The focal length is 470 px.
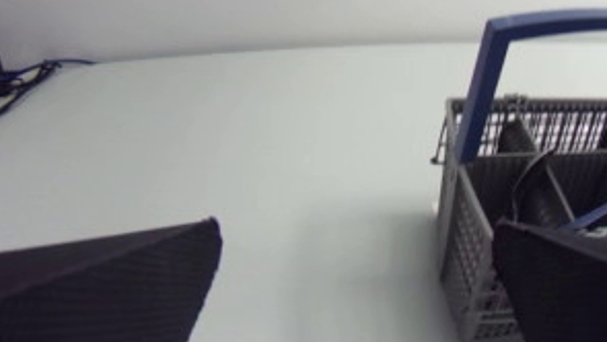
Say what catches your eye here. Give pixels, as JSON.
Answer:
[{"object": "basket", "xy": [593, 225]}]

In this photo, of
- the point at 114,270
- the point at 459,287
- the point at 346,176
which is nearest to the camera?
the point at 114,270

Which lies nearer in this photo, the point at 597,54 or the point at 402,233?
the point at 402,233

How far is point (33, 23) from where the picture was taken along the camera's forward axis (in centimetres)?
69.4

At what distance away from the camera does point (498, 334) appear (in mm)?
276

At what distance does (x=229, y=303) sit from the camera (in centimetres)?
34.8

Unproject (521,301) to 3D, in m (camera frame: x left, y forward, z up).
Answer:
(-0.045, 0.088, -0.029)

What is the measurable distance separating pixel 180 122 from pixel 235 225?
20.3cm

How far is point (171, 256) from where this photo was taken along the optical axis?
0.280 ft

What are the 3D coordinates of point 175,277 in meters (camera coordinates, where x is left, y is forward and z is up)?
(0.025, 0.087, -0.021)

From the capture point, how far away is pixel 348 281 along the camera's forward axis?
358 millimetres

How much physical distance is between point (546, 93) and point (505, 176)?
0.357m

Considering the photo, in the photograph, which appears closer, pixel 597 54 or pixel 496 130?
pixel 496 130

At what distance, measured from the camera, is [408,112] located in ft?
1.790

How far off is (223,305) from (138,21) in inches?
20.96

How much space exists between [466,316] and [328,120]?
1.037ft

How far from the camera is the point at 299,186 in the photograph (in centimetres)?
45.3

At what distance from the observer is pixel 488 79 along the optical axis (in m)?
0.232
